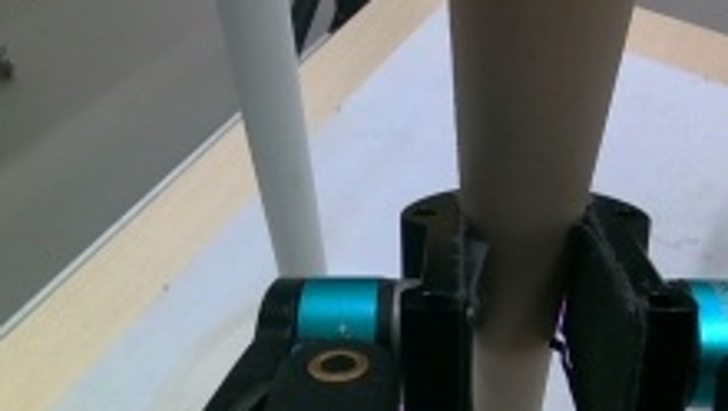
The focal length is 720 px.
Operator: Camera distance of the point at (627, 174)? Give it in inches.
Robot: 20.7 inches.
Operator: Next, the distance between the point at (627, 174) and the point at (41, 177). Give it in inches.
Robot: 47.9 inches.
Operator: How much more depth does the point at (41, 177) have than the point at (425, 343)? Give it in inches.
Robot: 53.7 inches.
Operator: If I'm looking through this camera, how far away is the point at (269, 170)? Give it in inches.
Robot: 9.1 inches.
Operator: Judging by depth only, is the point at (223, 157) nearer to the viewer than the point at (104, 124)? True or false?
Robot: True.
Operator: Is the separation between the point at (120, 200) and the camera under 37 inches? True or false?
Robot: False.
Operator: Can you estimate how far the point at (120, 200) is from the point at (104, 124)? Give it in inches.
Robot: 8.5 inches.
